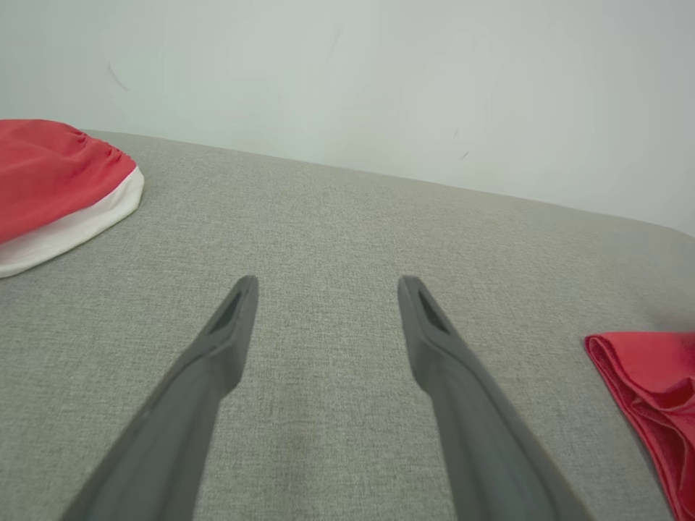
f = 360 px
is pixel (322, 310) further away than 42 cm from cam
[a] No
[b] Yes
a
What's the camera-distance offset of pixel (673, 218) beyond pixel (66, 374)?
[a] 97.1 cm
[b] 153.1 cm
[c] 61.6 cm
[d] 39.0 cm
c
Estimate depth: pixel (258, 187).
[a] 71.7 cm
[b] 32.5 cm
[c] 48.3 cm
b
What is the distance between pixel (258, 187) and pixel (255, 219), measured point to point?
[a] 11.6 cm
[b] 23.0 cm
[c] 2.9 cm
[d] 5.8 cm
d
